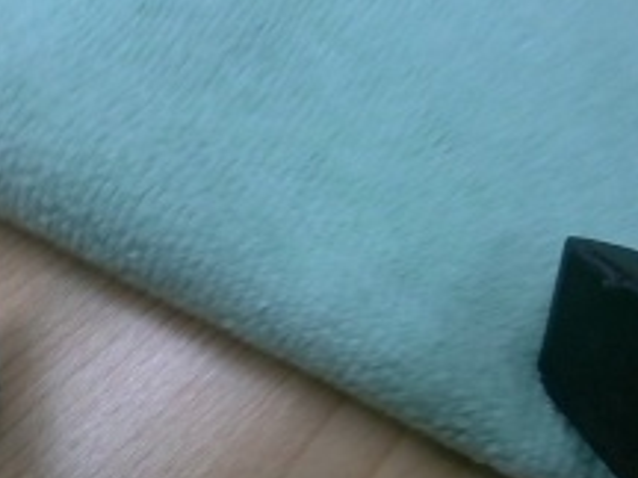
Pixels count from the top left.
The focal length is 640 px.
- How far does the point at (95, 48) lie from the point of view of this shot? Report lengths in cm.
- around 11.2 centimetres
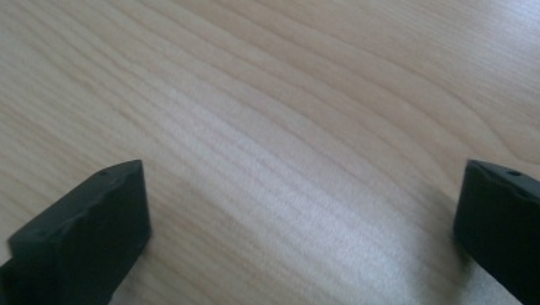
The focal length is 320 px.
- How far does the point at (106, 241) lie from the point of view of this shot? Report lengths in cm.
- around 6.8 centimetres
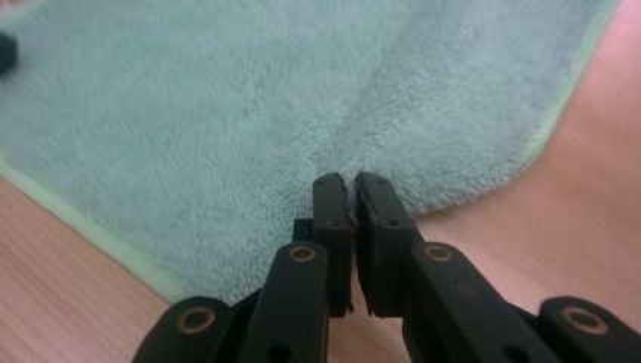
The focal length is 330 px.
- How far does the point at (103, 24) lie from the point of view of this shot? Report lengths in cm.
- around 15.8 centimetres
